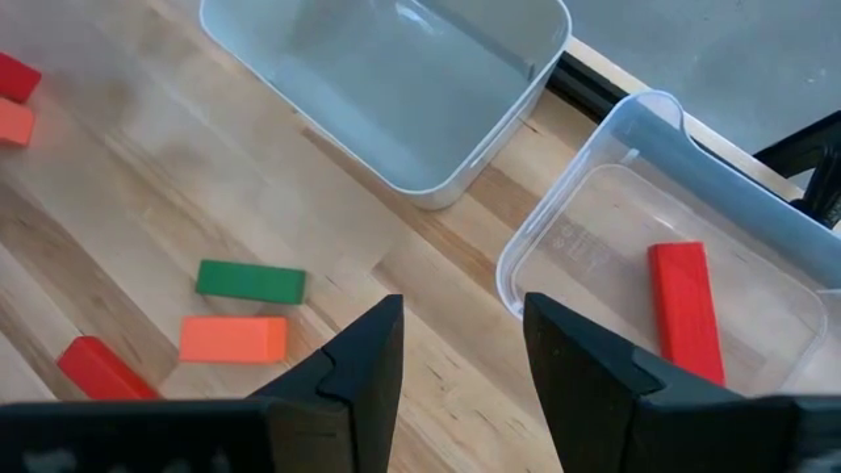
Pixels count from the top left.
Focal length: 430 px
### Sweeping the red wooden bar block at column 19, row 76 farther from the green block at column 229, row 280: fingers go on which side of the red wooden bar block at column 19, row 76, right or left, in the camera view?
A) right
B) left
A) right

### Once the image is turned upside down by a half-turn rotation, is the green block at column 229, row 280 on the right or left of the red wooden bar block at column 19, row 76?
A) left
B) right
A) left

